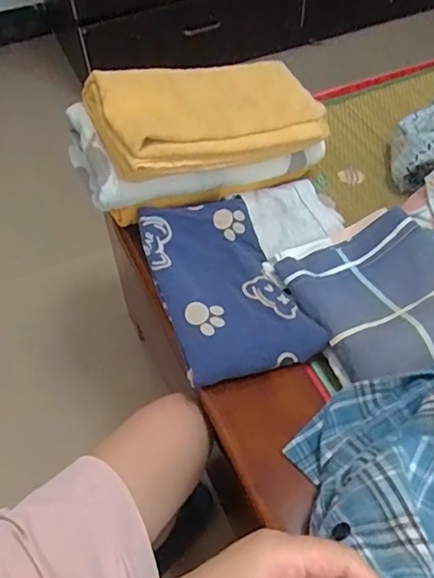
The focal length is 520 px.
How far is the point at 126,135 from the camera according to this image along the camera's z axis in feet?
1.92

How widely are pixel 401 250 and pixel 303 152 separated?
207 mm

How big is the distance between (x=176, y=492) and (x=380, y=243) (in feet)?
1.27

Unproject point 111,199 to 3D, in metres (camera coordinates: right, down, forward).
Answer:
(-0.132, -0.112, 0.651)

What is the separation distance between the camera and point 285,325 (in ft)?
1.94

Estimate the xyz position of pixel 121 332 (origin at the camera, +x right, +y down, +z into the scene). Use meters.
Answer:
(-0.285, 0.128, 1.561)

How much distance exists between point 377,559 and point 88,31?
1.67 meters

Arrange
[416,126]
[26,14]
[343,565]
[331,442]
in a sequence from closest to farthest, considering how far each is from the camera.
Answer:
[343,565], [331,442], [416,126], [26,14]

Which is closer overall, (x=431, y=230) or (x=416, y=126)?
(x=431, y=230)

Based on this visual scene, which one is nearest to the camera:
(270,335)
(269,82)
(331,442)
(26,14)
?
(331,442)

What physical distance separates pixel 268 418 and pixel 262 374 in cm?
4.7

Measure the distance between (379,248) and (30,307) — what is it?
1140mm

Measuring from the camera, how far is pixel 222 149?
2.131 feet

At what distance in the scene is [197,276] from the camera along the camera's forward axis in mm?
642

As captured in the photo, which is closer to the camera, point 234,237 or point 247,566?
point 247,566

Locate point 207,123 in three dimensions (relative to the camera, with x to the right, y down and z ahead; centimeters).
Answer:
(-1.2, -20.8, 65.0)

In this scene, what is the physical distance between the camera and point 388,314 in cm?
60.5

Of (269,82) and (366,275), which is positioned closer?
(366,275)

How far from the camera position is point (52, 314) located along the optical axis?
155.7cm

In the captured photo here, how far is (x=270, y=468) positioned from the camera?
54.8 cm

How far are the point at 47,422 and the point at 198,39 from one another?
1.37 metres

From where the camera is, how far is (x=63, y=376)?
163.2cm

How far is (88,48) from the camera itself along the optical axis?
1.66 m
